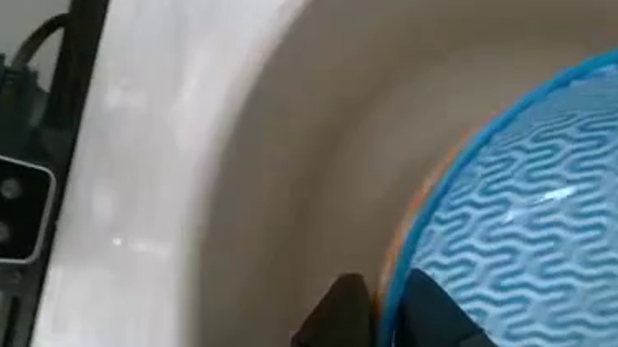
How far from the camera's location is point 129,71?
27.4 centimetres

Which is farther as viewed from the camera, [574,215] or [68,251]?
[68,251]

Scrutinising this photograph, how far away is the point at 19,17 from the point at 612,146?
121.0 centimetres

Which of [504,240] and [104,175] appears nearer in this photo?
[504,240]

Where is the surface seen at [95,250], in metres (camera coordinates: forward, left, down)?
(0.259, 0.106, 0.038)

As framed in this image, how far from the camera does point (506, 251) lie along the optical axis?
14.0 cm

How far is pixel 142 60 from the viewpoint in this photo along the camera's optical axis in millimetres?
274

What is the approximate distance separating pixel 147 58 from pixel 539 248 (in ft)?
0.687

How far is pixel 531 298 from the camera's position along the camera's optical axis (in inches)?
5.52

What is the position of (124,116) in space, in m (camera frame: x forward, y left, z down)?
(0.270, 0.094, -0.029)

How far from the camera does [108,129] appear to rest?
0.887 ft

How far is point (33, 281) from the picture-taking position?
258 millimetres

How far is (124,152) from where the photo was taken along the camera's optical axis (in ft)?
0.872

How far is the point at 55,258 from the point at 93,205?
3.3cm

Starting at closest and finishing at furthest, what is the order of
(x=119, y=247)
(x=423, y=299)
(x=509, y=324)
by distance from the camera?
(x=423, y=299), (x=509, y=324), (x=119, y=247)

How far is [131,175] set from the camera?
263mm

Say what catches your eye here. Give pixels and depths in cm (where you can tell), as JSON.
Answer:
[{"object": "light blue bowl", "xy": [605, 223], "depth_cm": 14.3}, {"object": "beige bowl", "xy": [306, 124]}]

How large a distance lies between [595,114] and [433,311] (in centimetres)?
8.6
